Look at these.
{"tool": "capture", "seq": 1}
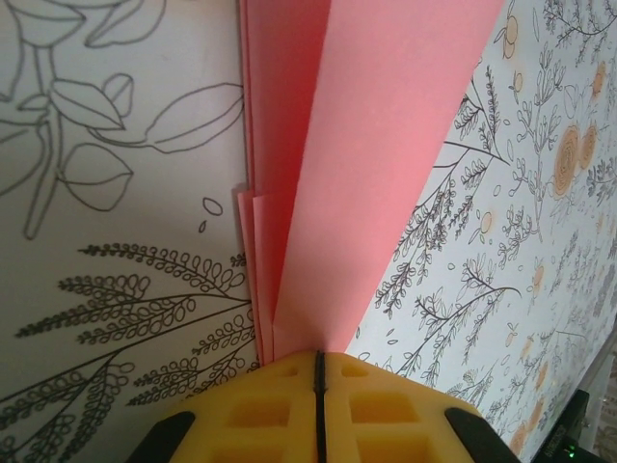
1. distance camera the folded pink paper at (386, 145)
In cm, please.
7.7cm
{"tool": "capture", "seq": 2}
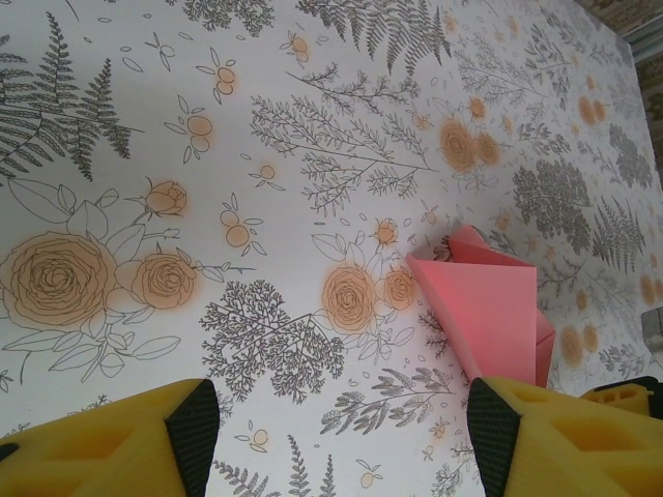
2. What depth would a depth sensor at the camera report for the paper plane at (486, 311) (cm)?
24.6cm
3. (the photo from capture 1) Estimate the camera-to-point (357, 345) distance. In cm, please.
10.7cm
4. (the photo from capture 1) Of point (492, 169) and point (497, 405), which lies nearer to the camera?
point (492, 169)
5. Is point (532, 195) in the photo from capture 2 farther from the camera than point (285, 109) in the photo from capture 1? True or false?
true
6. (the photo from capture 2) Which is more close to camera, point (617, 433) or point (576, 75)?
point (617, 433)
